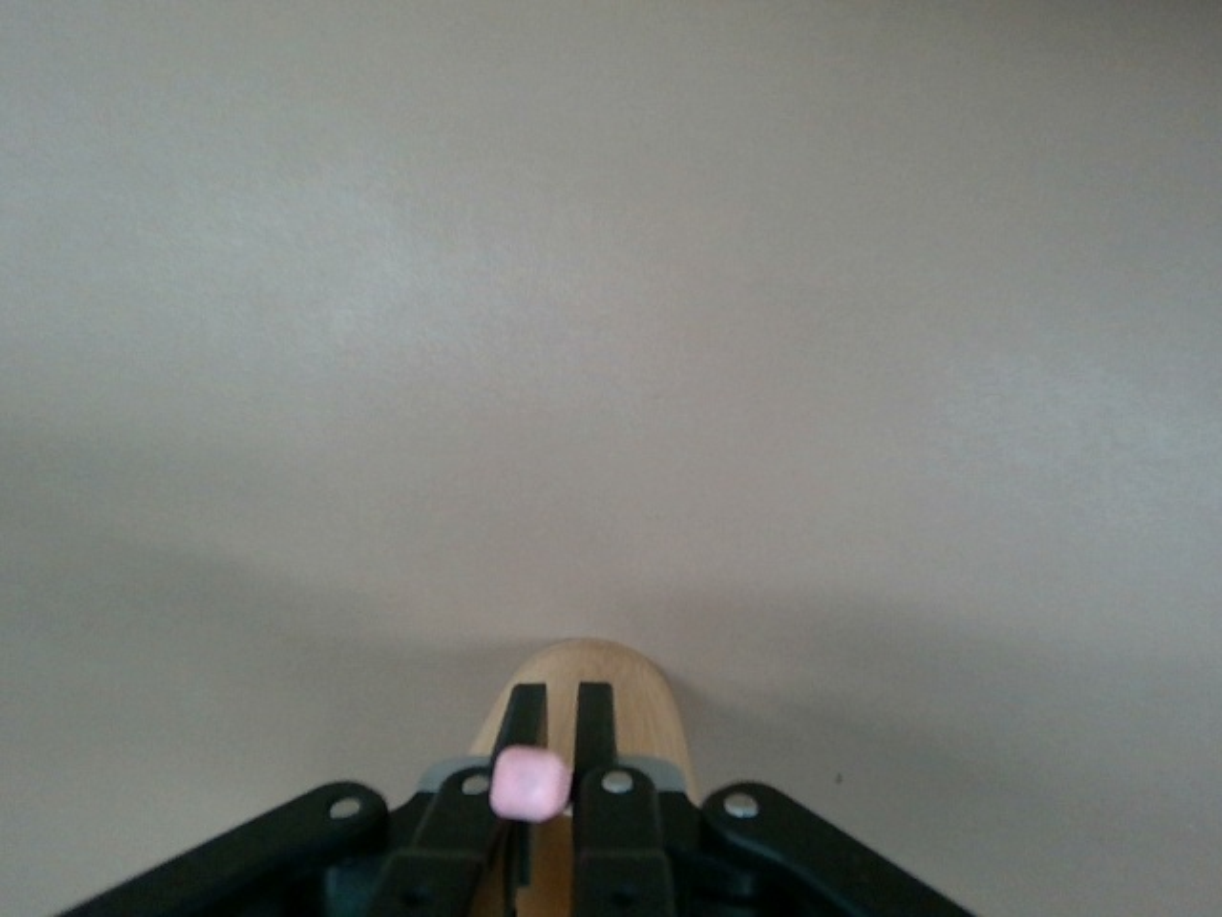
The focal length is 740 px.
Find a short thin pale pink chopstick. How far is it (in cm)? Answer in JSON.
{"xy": [529, 786], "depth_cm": 11.6}
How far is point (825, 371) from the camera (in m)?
0.30
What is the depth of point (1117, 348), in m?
0.29
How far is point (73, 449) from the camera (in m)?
0.31
